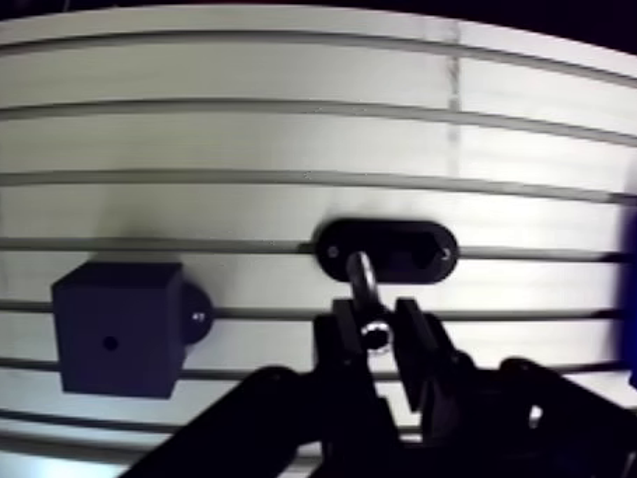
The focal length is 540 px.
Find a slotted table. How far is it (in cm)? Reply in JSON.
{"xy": [249, 142], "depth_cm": 36.6}
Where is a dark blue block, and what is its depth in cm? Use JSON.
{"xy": [115, 330], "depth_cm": 32.2}
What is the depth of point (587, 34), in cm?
35.1
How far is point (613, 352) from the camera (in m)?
0.411
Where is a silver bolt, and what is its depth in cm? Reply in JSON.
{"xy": [364, 286], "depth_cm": 19.0}
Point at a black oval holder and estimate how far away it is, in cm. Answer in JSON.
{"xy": [388, 250], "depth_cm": 36.9}
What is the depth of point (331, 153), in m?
0.369
